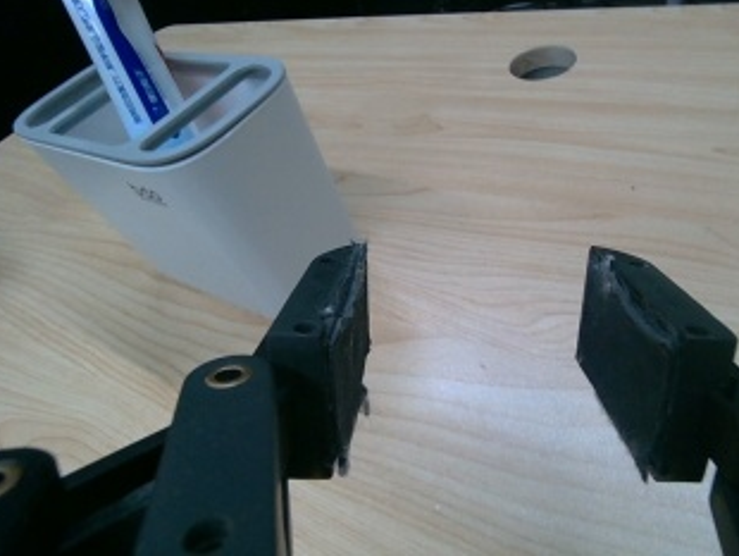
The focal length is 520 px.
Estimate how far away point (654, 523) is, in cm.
17.8
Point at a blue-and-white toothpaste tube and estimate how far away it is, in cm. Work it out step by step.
Pixel: (120, 29)
Opposite edges: (93, 61), (152, 30)
Apparent size = sqrt((152 - 93)^2 + (61 - 30)^2) = 67 px
Physical size ≈ 3.2 cm
Distance = focal length * physical size / apparent size = 520 * 3.2 / 67 = 24.8 cm
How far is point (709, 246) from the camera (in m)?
0.25
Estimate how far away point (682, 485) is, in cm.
18.3
